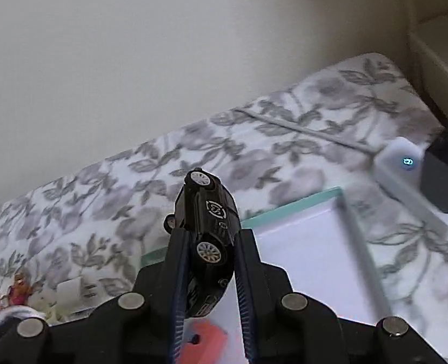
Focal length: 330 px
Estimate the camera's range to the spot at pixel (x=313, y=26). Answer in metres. 0.441 m
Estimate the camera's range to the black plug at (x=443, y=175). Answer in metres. 0.222 m
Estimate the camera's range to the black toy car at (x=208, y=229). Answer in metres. 0.124 m
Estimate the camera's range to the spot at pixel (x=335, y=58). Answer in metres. 0.478 m
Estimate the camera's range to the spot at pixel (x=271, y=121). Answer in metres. 0.445 m
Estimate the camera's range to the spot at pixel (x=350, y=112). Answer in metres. 0.402 m
